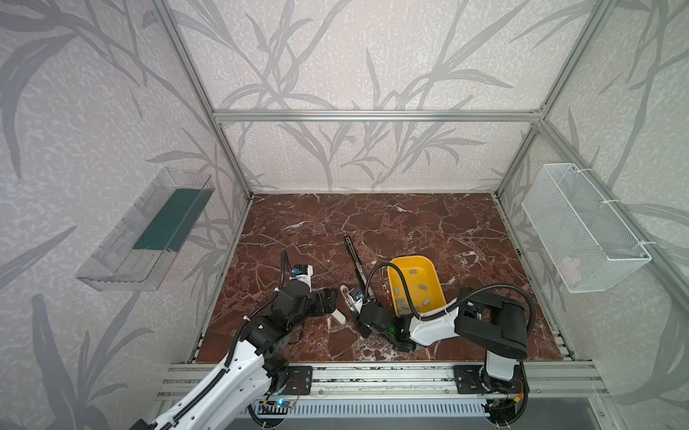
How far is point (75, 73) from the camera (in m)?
0.524
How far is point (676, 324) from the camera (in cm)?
58.1
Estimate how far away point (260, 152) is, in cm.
109.9
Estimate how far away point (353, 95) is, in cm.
93.1
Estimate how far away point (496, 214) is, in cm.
116.6
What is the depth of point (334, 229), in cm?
110.6
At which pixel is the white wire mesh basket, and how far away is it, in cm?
(598, 259), 62.2 cm
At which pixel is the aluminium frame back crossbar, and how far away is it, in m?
(353, 115), 0.982 m
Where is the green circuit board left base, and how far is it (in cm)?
(282, 403), 71.9 cm
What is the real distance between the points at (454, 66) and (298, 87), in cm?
52.4
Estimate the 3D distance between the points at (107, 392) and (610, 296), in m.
1.279
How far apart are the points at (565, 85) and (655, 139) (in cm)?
35.1
